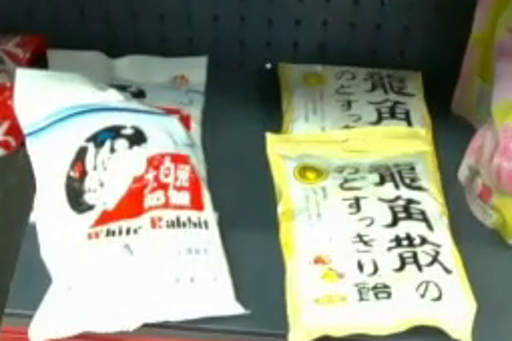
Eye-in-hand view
From this photo, how wide is the yellow bag seen at column 376, row 277? No need to be exact.
Maybe 0.12 m.
Need depth of the yellow bag seen at column 376, row 277 from the camera. No need to be exact.
The yellow bag seen at column 376, row 277 sits about 0.45 m away.
